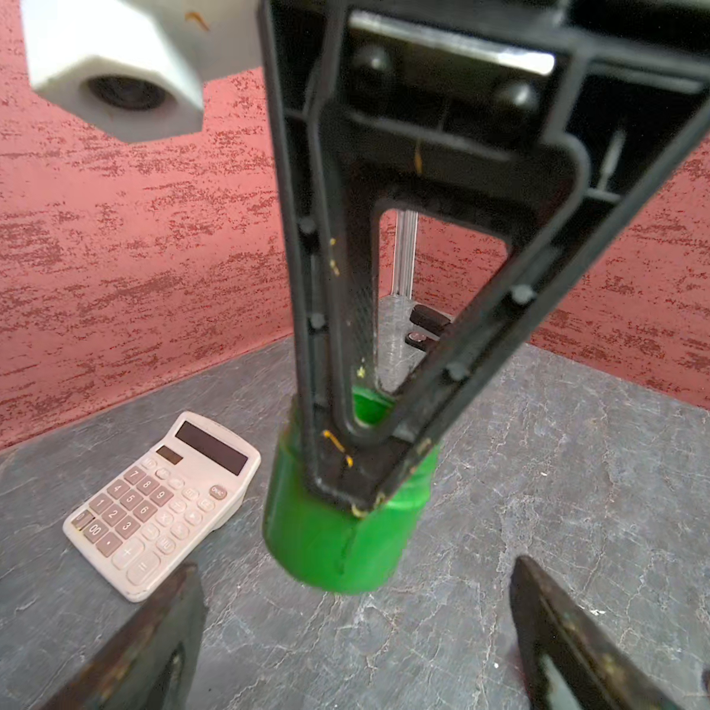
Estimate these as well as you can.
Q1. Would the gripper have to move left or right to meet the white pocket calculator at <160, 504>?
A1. left

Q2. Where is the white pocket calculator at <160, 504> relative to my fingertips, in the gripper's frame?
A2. left by 17.6 cm / down by 18.8 cm / forward by 20.0 cm

